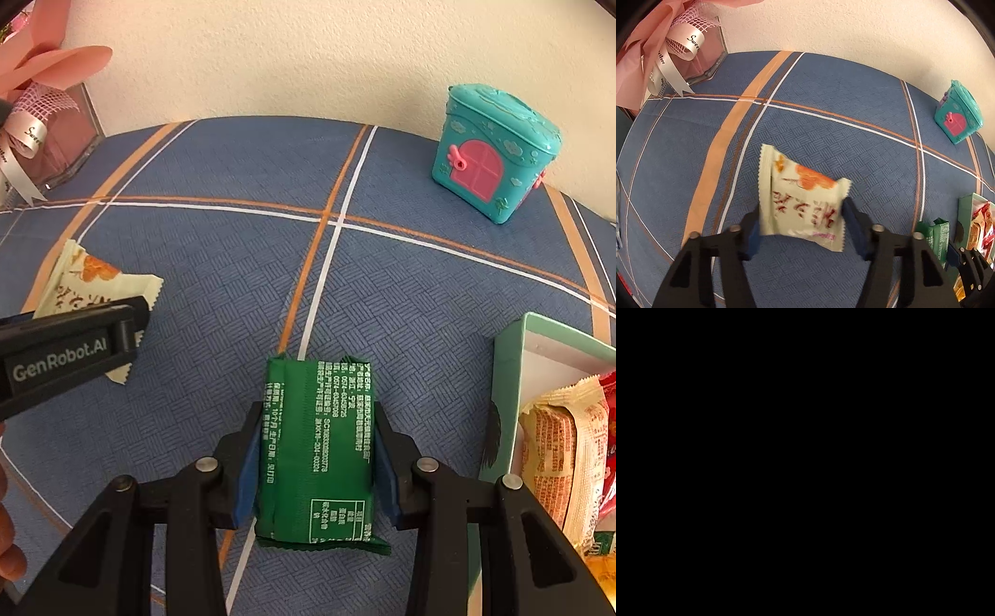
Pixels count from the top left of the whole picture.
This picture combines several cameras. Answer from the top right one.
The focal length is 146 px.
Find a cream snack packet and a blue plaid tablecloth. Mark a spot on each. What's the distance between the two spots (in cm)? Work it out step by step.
Cream snack packet: at (803, 199), depth: about 10.6 cm
Blue plaid tablecloth: at (829, 132), depth: about 14.7 cm
Gap in the image plane: about 6.4 cm
Depth gap = 14.7 - 10.6 = 4.1 cm
Straight-line distance = sqrt(gap in the image plane^2 + depth gap^2) = sqrt(6.4^2 + 4.1^2) = 7.6 cm
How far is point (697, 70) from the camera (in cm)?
17.1
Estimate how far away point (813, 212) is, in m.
0.105
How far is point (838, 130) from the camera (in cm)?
14.8
